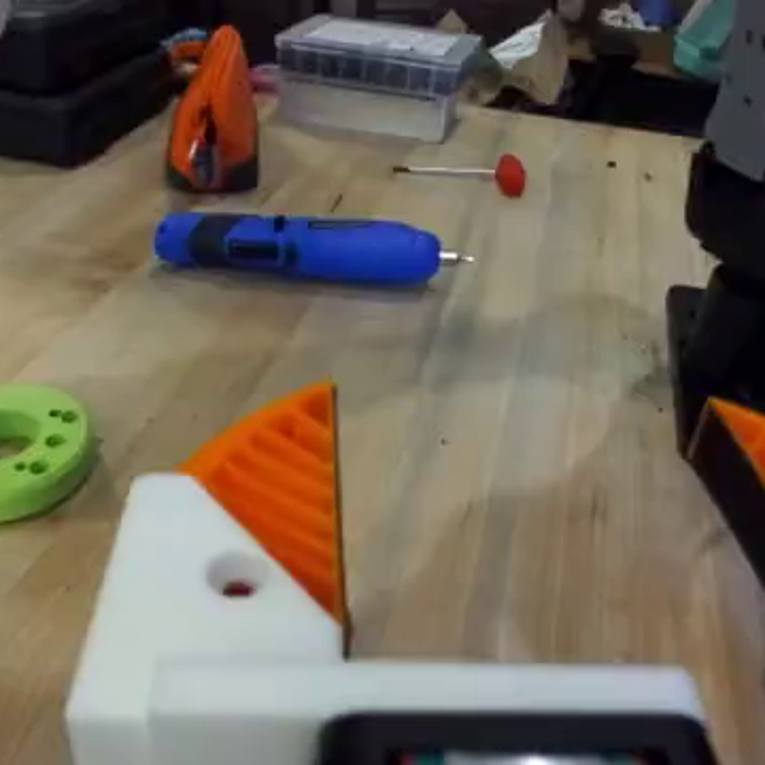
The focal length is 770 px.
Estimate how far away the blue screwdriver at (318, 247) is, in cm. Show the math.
Physical size ≈ 24.1 cm
Endpoints: (155, 237), (469, 258)
Apparent size = √((469 − 155)² + (258 − 237)²) = 315 px
Depth = focal length × physical size ÷ apparent size = 770 × 24.1 ÷ 315 = 58.9 cm
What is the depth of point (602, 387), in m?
0.484
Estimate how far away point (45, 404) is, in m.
0.407
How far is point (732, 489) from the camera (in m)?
0.179
